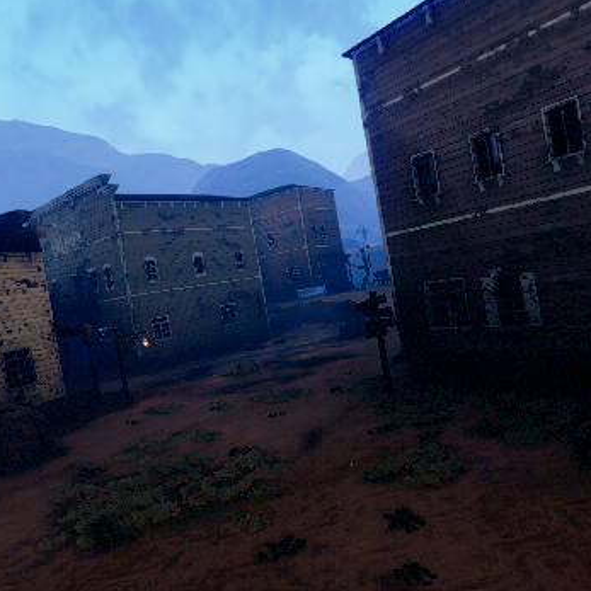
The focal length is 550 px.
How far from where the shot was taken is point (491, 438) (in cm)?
1188

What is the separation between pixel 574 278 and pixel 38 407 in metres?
18.6

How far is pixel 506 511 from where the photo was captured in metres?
8.46

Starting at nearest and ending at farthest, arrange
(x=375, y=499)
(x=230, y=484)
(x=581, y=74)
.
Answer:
(x=375, y=499) → (x=230, y=484) → (x=581, y=74)

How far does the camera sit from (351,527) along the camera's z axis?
870 centimetres

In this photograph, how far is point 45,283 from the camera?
71.2ft

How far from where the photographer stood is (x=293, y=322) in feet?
157

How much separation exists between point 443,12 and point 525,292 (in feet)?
26.2

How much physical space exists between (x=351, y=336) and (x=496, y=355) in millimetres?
19659

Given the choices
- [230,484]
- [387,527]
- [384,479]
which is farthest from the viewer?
[230,484]

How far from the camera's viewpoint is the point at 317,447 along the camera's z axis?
13.2 meters

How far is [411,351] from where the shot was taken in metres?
18.0

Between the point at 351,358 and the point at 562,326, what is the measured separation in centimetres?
1288

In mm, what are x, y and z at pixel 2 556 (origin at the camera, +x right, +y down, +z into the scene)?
(-5394, 4781, 9612)

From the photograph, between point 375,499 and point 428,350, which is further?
point 428,350

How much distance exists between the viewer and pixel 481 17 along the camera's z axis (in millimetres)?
14625

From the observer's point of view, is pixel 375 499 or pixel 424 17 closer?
pixel 375 499

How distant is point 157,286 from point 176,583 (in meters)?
29.0

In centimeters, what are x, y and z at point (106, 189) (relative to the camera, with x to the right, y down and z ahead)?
(-1202, -665, 3349)

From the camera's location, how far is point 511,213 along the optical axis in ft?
48.5

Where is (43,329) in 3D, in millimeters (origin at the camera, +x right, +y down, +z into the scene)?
(-10251, 1384, 21299)

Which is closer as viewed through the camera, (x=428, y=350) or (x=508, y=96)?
(x=508, y=96)

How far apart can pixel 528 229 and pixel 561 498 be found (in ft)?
25.5
